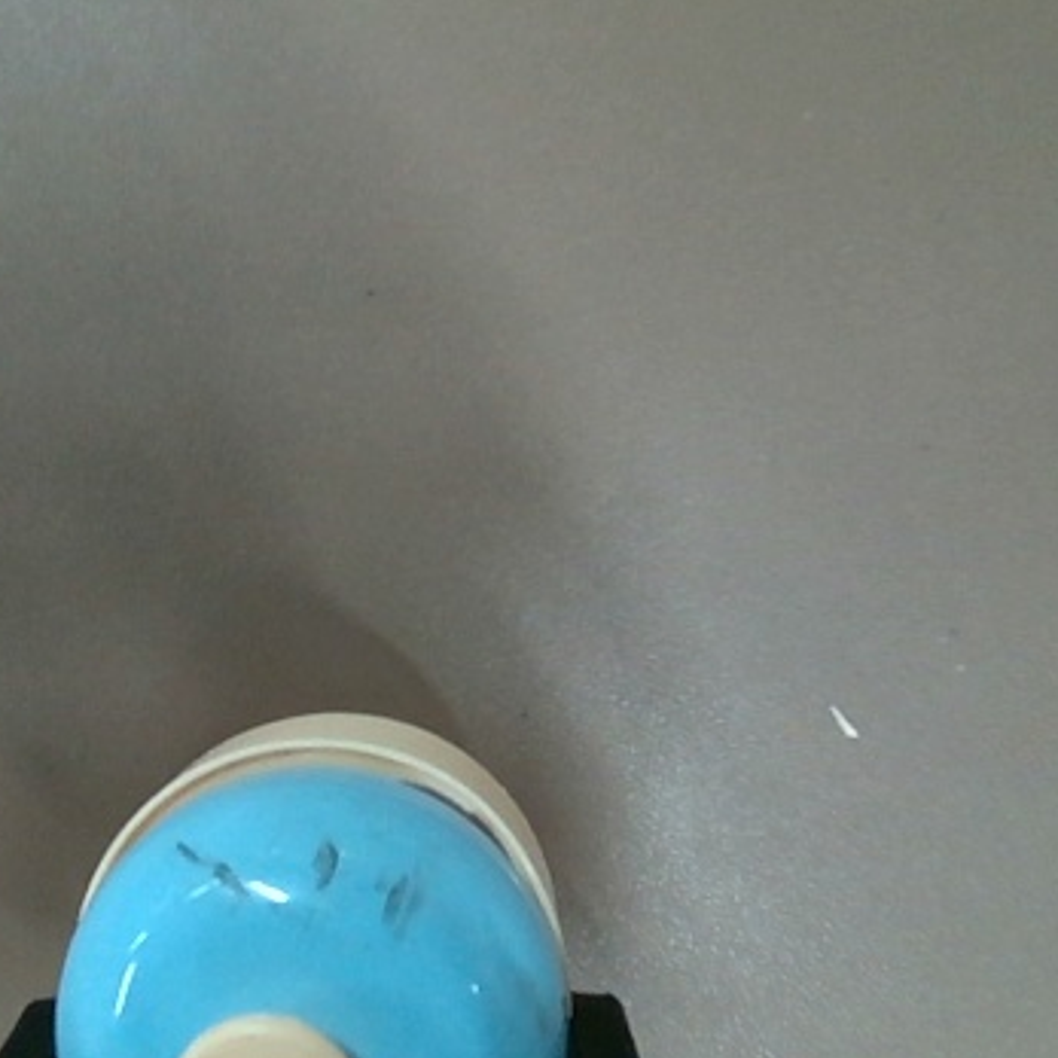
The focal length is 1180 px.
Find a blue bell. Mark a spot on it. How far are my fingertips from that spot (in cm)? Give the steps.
Where the fingertips would meet: pixel (323, 1047), depth ≈ 16.4 cm
Blue bell: pixel (312, 1053), depth ≈ 11.5 cm
Ahead = object depth - fingertip depth = 11.5 - 16.4 = -4.9 cm
Right of the fingertips ≈ 0.2 cm
Down from the fingertips ≈ -1.7 cm
Distance = √(ahead² + right² + down²) = √((-4.9)² + 0.2² + (-1.7)²) = 5.2 cm
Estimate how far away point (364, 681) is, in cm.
19.1
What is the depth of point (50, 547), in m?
0.190
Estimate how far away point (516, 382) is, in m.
0.189
